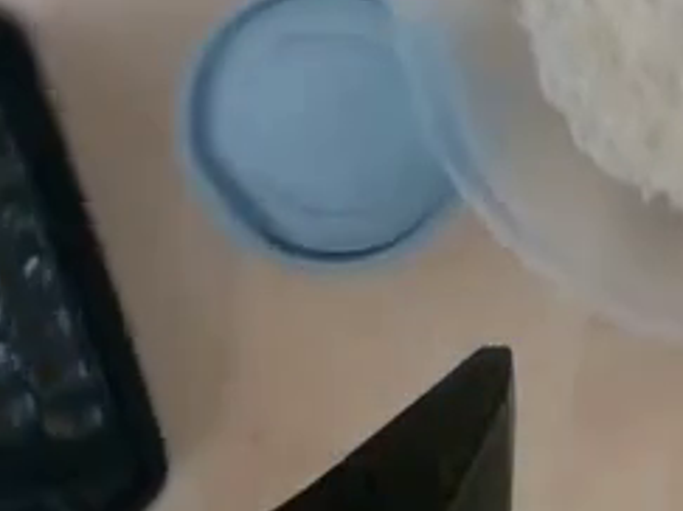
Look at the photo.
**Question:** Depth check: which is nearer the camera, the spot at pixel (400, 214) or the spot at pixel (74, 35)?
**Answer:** spot at pixel (400, 214)

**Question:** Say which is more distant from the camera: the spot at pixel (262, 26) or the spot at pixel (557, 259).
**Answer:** spot at pixel (557, 259)

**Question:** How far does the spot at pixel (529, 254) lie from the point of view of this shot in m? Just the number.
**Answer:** 0.231

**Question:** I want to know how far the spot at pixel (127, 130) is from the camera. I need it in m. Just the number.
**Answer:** 0.241

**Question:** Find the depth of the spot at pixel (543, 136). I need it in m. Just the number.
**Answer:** 0.218

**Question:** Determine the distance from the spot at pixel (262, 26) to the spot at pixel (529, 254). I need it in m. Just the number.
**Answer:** 0.087

